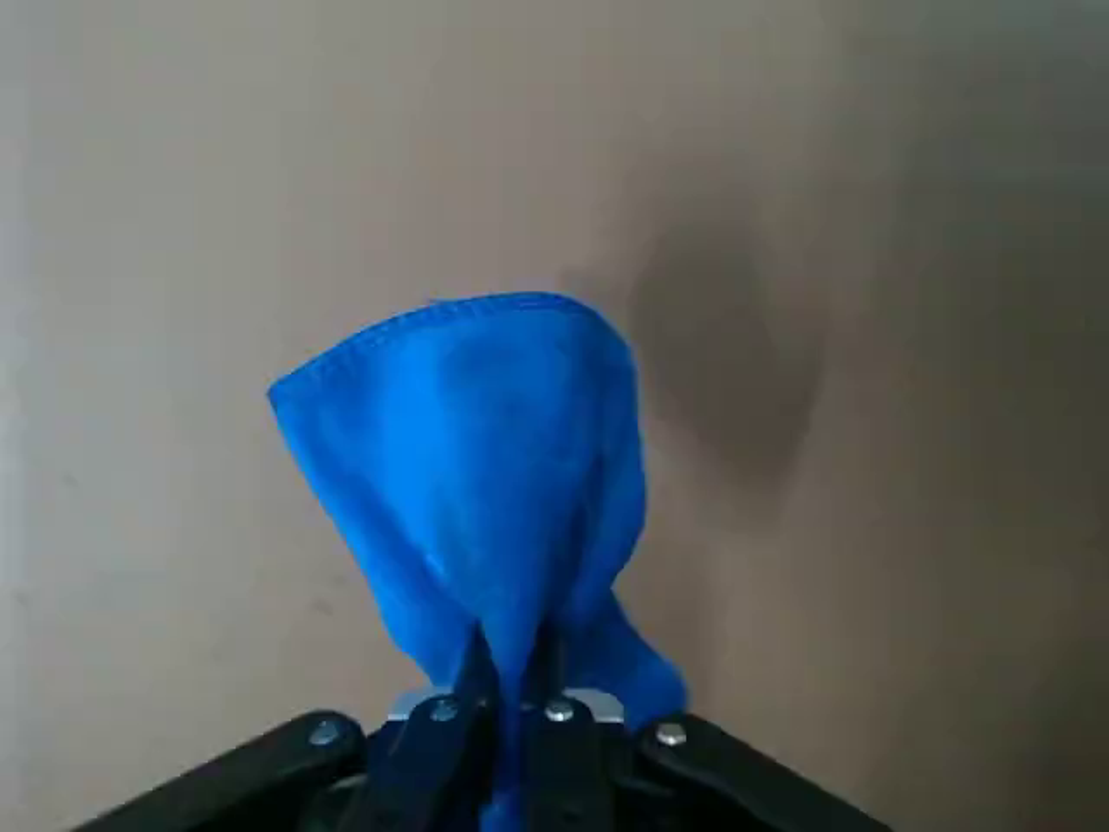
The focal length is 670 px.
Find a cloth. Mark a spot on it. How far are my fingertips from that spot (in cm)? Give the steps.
Where the fingertips would meet: pixel (520, 654), depth ~ 15.6 cm
Cloth: pixel (463, 437), depth ~ 15.3 cm
Forward = object depth - fingertip depth = 15.3 - 15.6 = -0.3 cm
Right of the fingertips ~ -1.3 cm
Down from the fingertips ~ -5.0 cm
Total distance = sqrt(forward**2 + right**2 + down**2) = sqrt((-0.3)**2 + (-1.3)**2 + (-5.0)**2) = 5.2 cm
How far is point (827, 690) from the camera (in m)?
0.402
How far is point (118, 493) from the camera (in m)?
0.287
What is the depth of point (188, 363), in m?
0.283
